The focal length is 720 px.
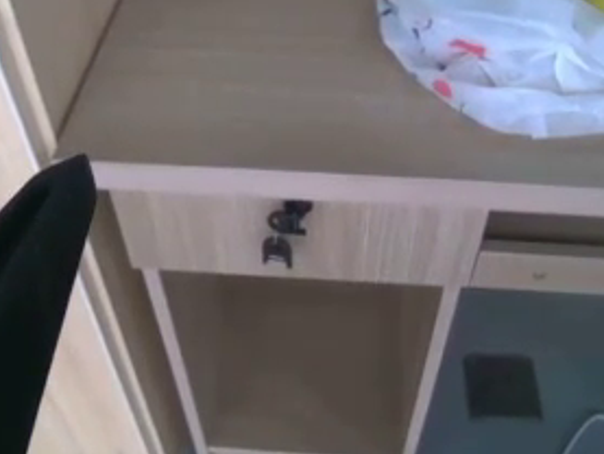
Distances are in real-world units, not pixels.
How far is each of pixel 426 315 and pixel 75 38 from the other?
426 millimetres

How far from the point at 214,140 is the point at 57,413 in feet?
1.46

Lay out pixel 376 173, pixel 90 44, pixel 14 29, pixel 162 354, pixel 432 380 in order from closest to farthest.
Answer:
pixel 14 29, pixel 376 173, pixel 90 44, pixel 432 380, pixel 162 354

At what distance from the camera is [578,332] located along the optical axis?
1150mm

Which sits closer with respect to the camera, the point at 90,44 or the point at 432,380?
the point at 90,44

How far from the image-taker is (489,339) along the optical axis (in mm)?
1140

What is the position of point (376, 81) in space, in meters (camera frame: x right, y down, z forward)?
(0.058, -0.110, 0.547)

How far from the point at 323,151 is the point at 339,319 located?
0.57 metres

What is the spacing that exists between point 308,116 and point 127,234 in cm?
17.2

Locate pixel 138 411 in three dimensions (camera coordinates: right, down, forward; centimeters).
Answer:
(-17.9, 20.4, 79.3)

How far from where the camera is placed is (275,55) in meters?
0.56

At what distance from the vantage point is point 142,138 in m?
0.51

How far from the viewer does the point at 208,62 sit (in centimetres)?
56.0

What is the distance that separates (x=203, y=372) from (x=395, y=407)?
27.3 cm

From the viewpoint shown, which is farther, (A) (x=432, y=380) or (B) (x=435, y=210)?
(A) (x=432, y=380)

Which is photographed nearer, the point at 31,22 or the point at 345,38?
the point at 31,22

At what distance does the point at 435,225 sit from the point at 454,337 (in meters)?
0.65

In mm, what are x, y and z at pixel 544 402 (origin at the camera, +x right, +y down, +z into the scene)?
(368, 267, 1083)

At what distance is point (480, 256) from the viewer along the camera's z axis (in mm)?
565

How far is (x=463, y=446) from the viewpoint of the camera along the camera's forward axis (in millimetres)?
1048

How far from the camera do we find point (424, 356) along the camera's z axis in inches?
28.98

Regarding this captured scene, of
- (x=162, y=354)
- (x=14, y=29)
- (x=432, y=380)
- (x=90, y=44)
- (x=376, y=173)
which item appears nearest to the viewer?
(x=14, y=29)

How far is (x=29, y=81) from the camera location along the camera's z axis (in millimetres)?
467
